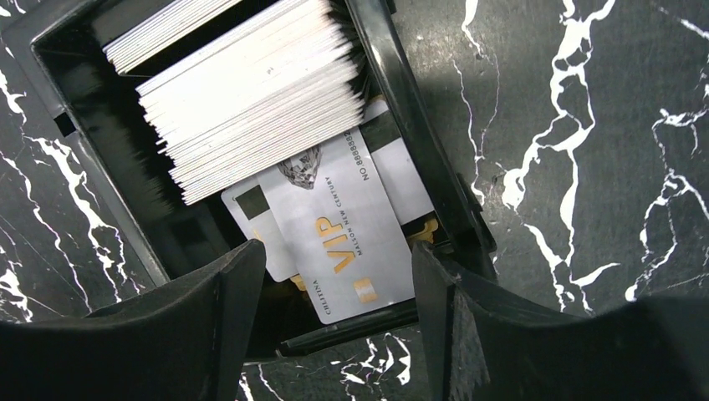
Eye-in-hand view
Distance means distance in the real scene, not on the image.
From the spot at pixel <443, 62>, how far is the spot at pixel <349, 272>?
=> 10.9cm.
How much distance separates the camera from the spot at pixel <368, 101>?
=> 14.3cm.
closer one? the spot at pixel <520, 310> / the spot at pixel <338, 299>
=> The spot at pixel <520, 310>.
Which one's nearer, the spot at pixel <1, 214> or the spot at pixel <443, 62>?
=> The spot at pixel <443, 62>.
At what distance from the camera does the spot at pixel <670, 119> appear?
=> 16.3cm.
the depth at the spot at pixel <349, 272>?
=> 16.8cm.
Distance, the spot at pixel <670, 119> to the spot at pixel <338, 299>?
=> 17.3cm.
